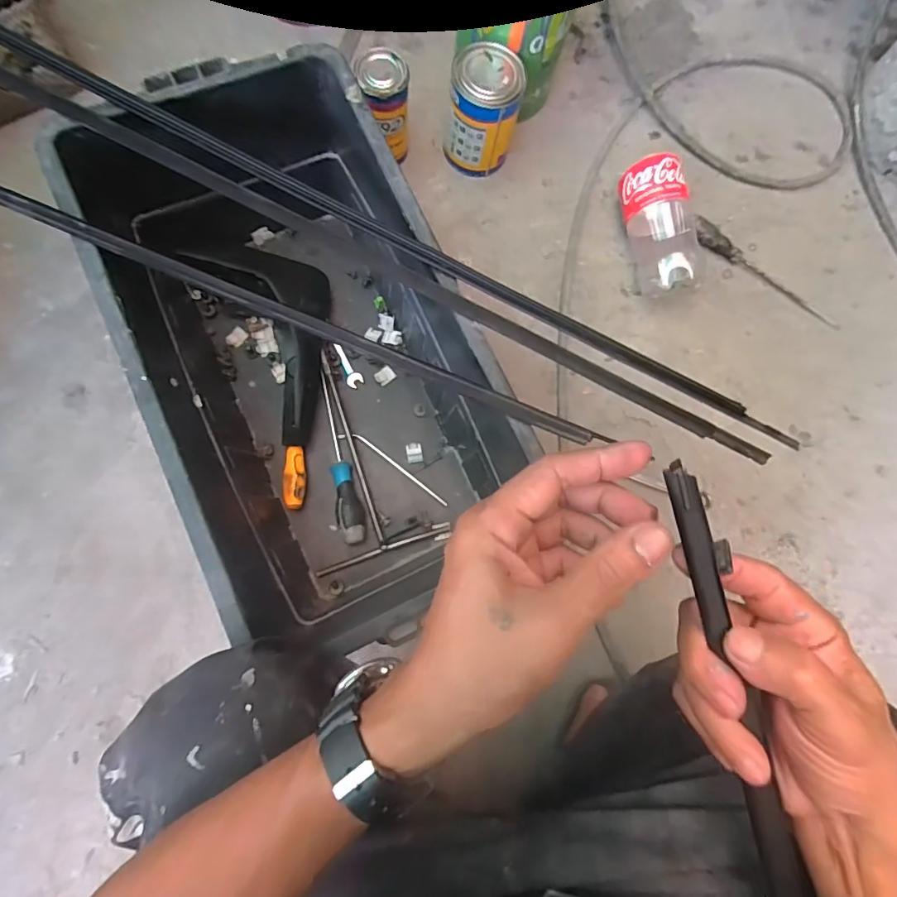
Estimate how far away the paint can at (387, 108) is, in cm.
69.1
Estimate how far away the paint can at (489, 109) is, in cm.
72.3
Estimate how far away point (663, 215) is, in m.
0.696
